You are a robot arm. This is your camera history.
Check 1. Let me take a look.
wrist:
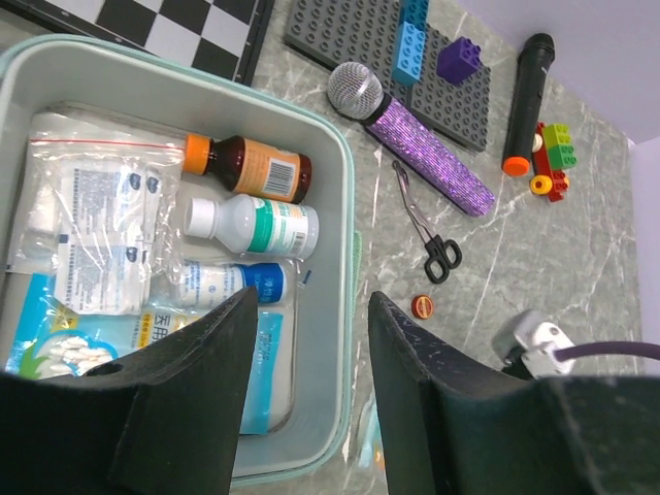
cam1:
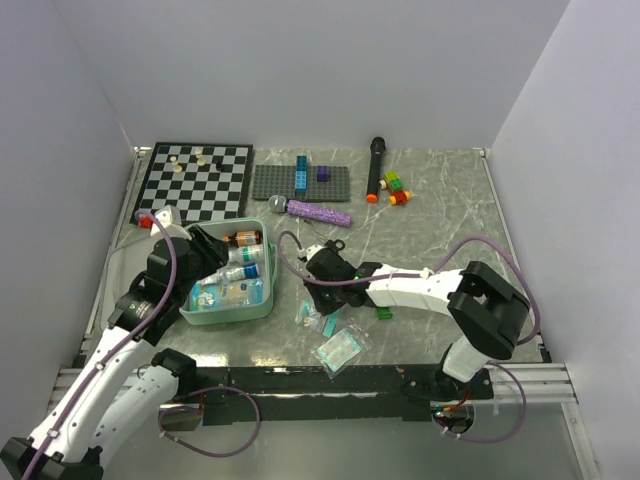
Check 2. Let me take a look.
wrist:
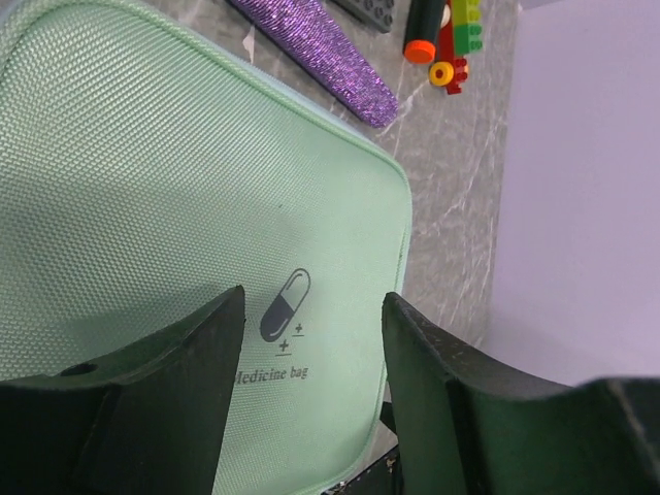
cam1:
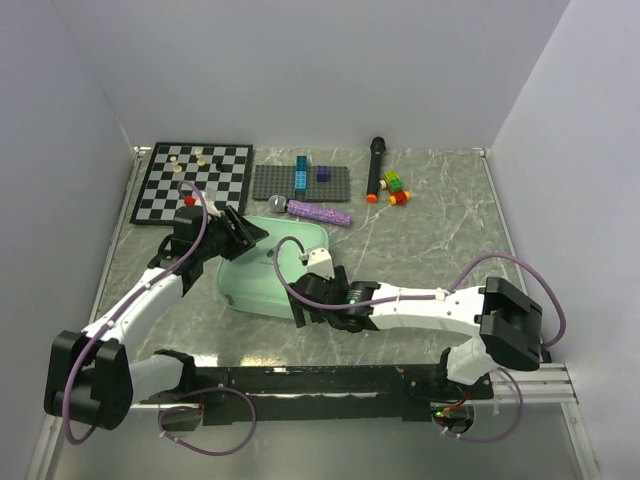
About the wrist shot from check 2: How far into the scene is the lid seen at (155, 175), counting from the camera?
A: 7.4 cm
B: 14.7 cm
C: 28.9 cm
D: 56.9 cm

B

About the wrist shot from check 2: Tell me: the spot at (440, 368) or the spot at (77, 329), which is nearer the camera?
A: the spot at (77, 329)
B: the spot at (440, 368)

B

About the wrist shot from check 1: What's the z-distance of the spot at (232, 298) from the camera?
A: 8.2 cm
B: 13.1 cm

B

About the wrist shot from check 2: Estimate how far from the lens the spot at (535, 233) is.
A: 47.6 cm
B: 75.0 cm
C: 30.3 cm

B

